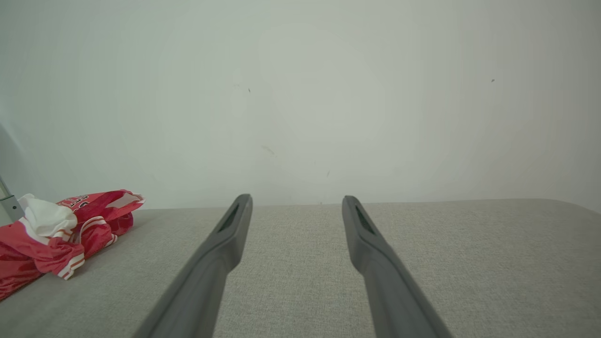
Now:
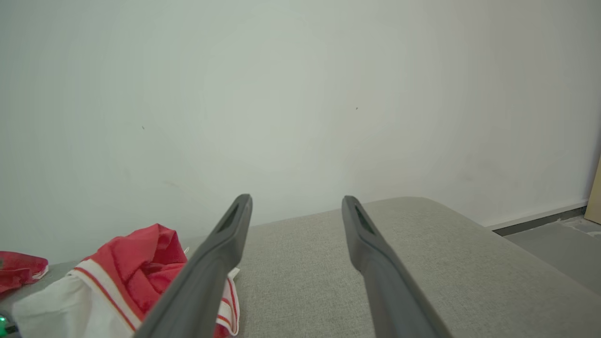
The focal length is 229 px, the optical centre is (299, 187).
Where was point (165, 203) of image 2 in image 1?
[259, 166]
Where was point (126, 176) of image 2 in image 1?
[228, 136]
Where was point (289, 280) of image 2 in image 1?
[417, 276]
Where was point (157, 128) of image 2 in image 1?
[261, 90]
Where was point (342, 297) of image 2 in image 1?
[497, 315]
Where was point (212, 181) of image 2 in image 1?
[307, 150]
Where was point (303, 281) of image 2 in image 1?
[437, 282]
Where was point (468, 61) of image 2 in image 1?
out of view
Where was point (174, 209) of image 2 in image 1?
[267, 173]
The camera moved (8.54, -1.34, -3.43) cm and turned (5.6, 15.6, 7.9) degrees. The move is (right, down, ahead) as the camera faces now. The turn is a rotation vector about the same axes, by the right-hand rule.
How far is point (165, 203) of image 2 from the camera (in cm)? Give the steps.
Same point in image 1: (259, 166)
Lens distortion: small
Without the rotation = (259, 166) rotated by (-5.6, -15.6, -7.9) degrees = (189, 198)
Shift in x = 189 - 165 = 24 px
Pixels from centre = 189 - 299 = -110 px
Depth = (focal length * move right - pixels from centre * move ahead) / shift = (229 * 8.54 - (-110) * (-3.43)) / 24 = (1955.66 - 377.3) / 24 = 1578.36 / 24 = 65.8 cm
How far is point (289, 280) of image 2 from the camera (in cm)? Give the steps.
Same point in image 1: (417, 276)
Lens distortion: small
Without the rotation = (417, 276) rotated by (-5.6, -15.6, -7.9) degrees = (361, 280)
Shift in x = 361 - 289 = 72 px
Pixels from centre = 361 - 299 = 62 px
Depth = (focal length * move right - pixels from centre * move ahead) / shift = (229 * 8.54 - 62 * (-3.43)) / 72 = (1955.66 - (-212.66)) / 72 = 2168.32 / 72 = 30.1 cm
